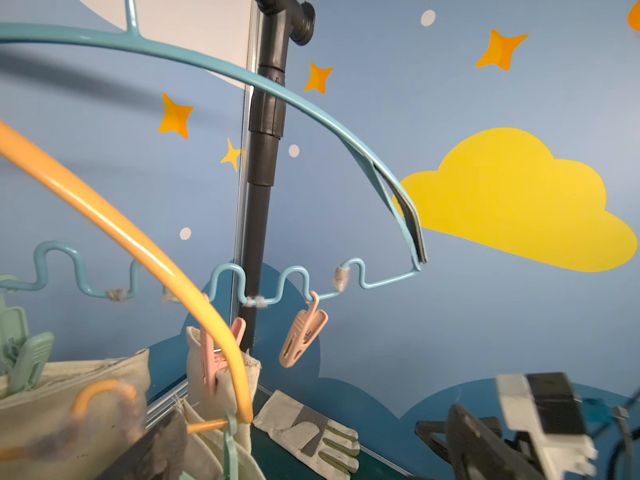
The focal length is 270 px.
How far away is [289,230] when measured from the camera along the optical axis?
0.615 meters

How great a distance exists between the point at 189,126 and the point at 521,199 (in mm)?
549

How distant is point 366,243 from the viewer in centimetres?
54.1

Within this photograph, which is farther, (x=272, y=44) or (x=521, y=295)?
(x=521, y=295)

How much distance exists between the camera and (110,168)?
0.372 m

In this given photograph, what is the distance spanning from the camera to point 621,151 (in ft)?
1.212

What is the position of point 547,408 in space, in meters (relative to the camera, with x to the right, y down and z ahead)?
(0.157, 0.109, 0.181)

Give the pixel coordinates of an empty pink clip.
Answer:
[303,337]

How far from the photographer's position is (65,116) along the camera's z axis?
0.314 m

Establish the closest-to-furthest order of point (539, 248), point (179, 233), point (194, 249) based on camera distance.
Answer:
point (539, 248) → point (179, 233) → point (194, 249)

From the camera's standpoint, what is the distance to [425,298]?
51.0 centimetres

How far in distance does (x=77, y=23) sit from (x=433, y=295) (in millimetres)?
606

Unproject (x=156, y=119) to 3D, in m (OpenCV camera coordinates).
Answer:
(-0.250, -0.171, 0.418)

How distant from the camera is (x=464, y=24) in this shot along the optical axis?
1.378 ft

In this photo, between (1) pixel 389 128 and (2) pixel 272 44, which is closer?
(2) pixel 272 44

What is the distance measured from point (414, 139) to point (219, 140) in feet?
1.201

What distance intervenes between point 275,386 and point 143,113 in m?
0.665

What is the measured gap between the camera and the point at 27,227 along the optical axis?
0.993ft
